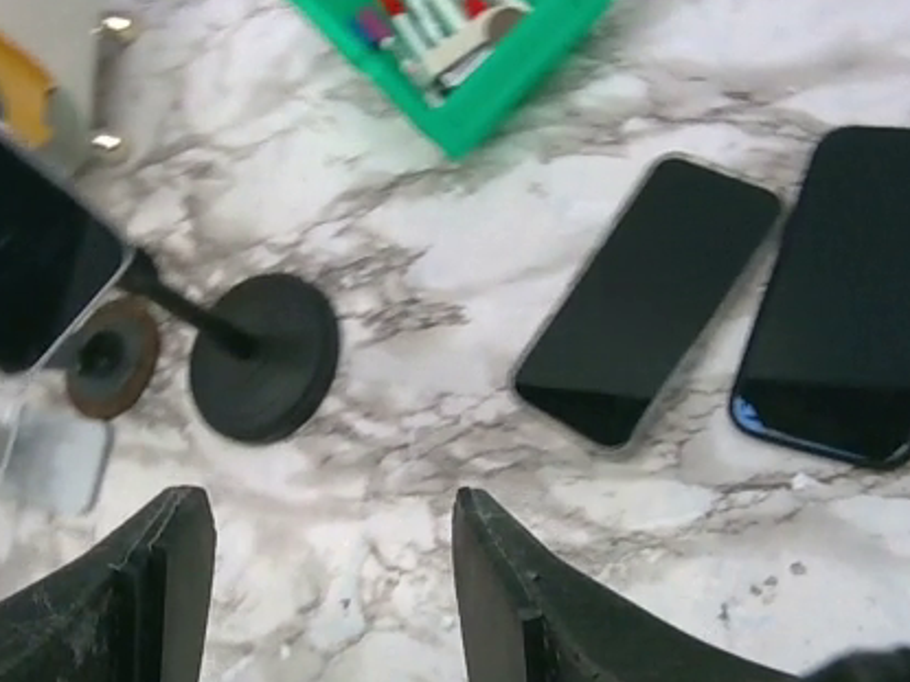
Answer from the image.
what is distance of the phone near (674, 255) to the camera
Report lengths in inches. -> 16.4 inches
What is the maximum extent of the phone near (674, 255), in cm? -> 14.4 centimetres
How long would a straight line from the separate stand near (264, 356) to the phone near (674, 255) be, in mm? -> 243 millimetres
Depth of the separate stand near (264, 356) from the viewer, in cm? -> 52.8 centimetres
